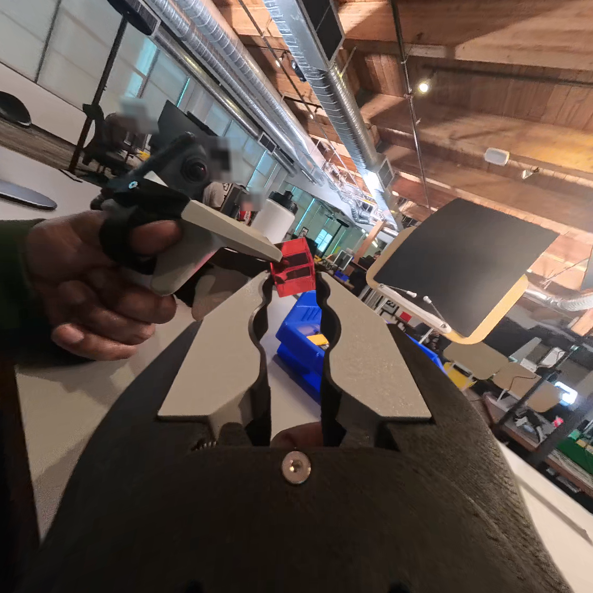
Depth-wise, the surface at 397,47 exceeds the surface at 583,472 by 0.97m.
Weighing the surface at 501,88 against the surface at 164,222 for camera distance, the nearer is the surface at 164,222.
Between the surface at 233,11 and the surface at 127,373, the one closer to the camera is the surface at 127,373.
